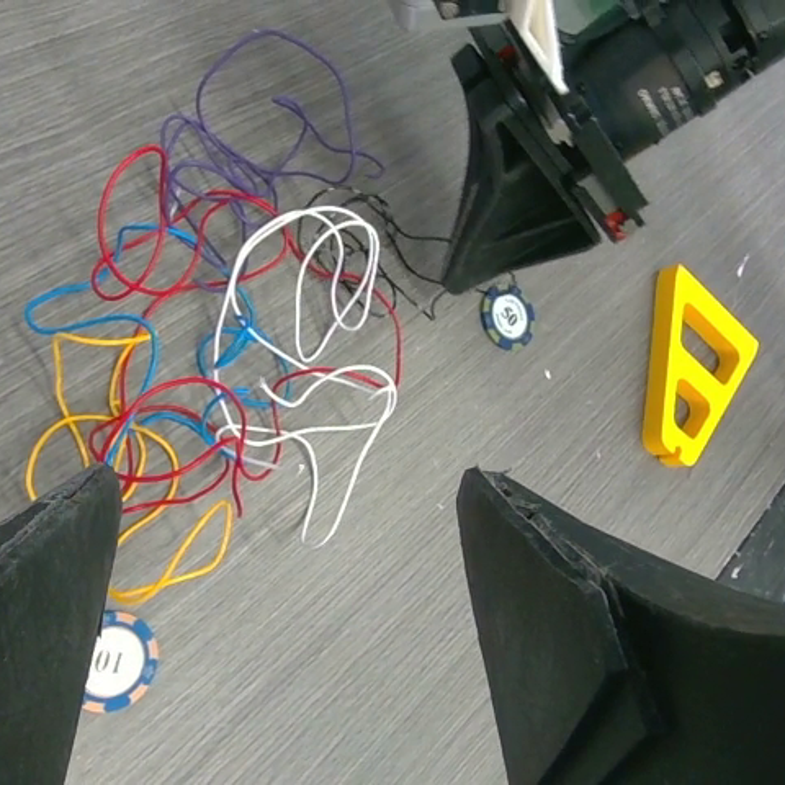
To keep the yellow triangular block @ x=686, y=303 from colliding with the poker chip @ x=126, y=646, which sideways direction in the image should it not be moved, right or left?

left

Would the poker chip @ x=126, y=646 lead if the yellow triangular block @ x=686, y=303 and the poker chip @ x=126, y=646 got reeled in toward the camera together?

yes

